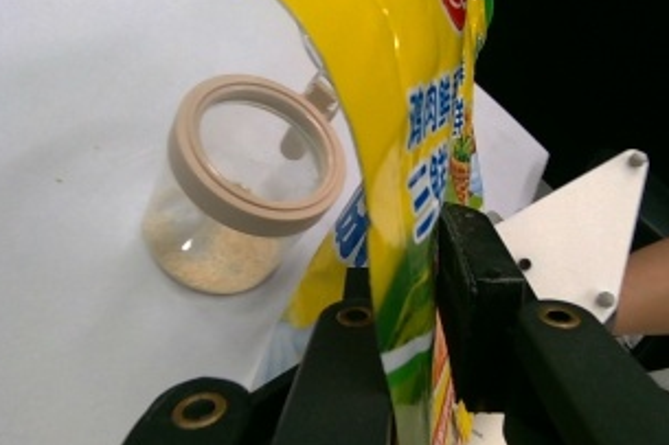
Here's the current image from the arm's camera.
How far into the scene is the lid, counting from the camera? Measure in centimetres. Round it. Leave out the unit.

20

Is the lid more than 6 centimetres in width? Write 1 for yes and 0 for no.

1

